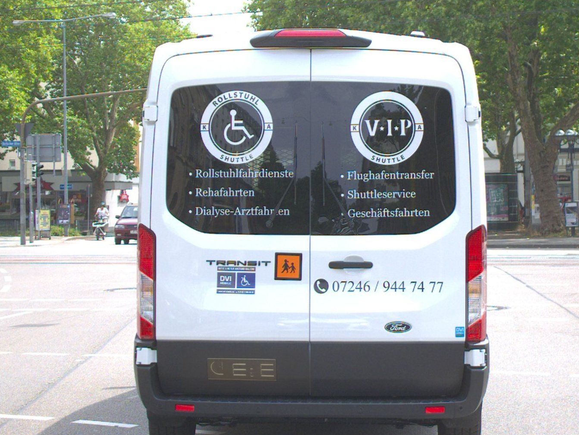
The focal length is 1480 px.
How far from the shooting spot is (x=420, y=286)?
767 cm

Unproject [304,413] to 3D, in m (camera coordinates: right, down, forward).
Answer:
(0.08, 1.01, 7.63)

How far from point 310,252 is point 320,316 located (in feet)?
1.09

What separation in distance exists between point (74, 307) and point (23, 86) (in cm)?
5193

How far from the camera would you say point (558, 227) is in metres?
55.6

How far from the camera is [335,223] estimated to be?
25.3ft

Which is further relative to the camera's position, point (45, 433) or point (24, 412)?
point (24, 412)

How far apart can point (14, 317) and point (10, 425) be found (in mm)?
9880

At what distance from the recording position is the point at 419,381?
7.66 metres

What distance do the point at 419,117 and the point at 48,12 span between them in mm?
70295

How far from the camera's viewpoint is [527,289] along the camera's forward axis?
22.3 meters

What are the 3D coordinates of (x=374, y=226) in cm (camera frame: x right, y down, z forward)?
(44, 5, 770)

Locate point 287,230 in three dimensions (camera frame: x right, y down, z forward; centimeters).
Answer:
(-1, 7, 753)

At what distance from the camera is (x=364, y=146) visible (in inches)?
301

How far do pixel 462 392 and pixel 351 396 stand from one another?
58cm

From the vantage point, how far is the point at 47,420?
34.3ft

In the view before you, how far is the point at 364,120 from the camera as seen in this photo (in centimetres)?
772

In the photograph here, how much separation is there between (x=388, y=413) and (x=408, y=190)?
1.16 m

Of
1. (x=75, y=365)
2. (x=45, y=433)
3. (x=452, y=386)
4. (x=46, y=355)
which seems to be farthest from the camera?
(x=46, y=355)

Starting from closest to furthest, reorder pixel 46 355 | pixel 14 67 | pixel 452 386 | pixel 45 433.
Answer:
pixel 452 386, pixel 45 433, pixel 46 355, pixel 14 67

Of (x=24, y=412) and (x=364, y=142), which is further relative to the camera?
(x=24, y=412)

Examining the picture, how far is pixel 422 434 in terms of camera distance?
862 centimetres

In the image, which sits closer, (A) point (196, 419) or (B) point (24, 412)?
(A) point (196, 419)
